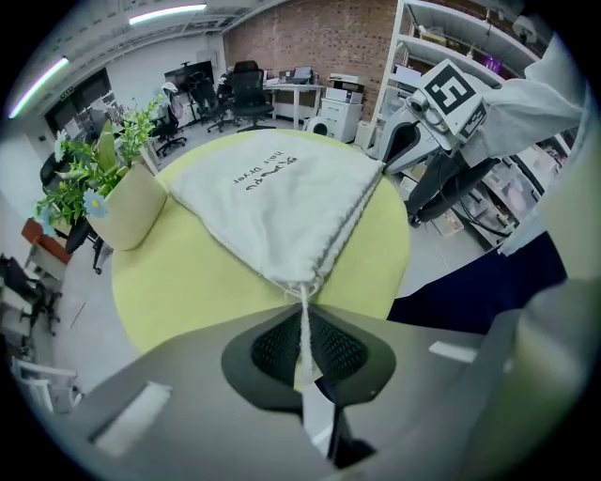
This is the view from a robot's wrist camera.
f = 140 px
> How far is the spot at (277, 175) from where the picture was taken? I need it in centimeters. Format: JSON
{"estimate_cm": 16.5}
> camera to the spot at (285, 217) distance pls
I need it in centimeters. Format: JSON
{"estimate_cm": 13.9}
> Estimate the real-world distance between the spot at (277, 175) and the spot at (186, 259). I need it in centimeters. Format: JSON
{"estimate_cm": 14.3}
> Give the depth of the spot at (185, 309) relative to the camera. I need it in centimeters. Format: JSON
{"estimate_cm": 10.0}
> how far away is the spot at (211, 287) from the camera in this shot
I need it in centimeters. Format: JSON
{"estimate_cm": 11.4}
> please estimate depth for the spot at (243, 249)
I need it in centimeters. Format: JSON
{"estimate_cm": 12.8}
